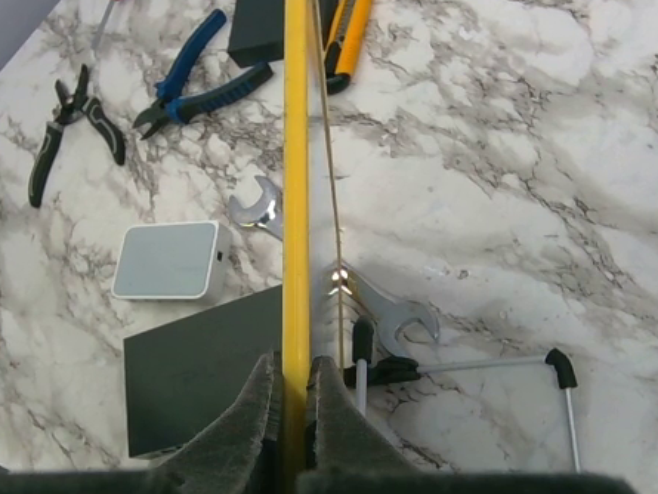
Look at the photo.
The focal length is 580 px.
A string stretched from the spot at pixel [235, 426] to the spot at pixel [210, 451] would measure 1.1 cm.
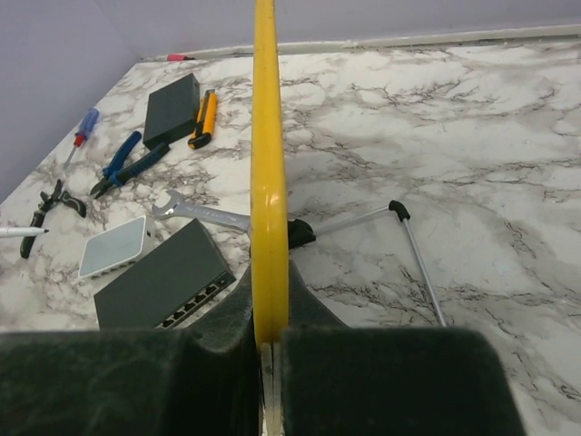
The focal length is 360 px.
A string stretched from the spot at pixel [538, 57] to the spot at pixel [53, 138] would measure 94.1 cm.
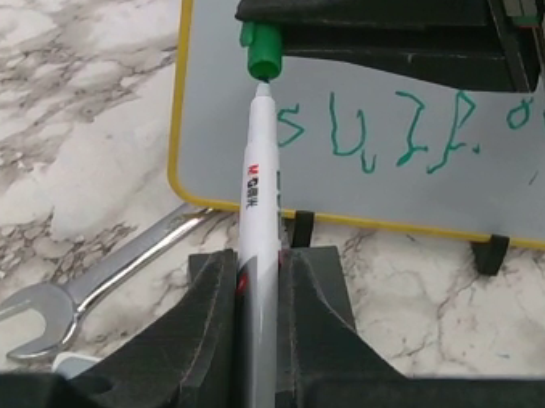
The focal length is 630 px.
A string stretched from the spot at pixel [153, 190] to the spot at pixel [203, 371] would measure 38.5 cm.
